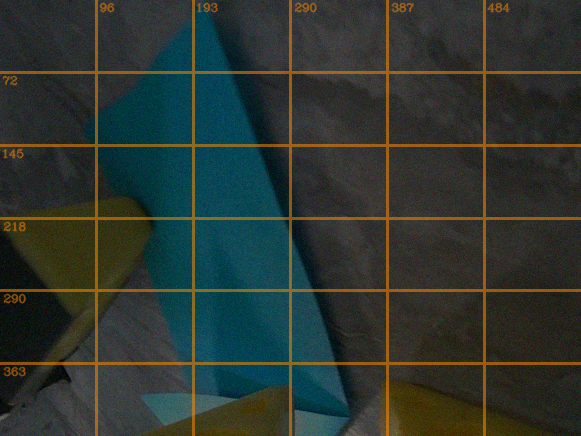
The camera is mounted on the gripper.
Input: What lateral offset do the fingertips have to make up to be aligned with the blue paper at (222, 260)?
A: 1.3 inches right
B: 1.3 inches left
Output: B
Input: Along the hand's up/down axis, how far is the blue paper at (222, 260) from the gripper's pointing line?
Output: 0.7 inches up
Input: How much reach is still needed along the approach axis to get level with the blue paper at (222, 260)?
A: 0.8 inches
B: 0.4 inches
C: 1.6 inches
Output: C
